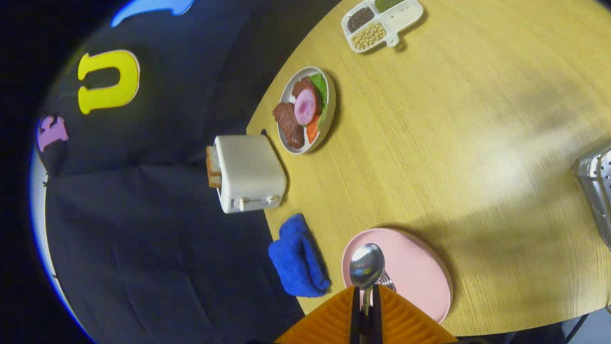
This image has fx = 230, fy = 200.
**Question:** Where in the image do you see a white toaster, and how far from the camera (in mm)?
**Answer:** (249, 172), 525 mm

**Question:** How far apart are the surface at (319, 185) and the surface at (383, 97) in real space, point to point? Answer in mm. Reply in plain English.
**Answer:** About 228 mm, straight-line.

**Question:** Point to a crumpled blue cloth.
**Answer:** (296, 259)

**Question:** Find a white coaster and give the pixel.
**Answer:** The camera can't see the white coaster from here.

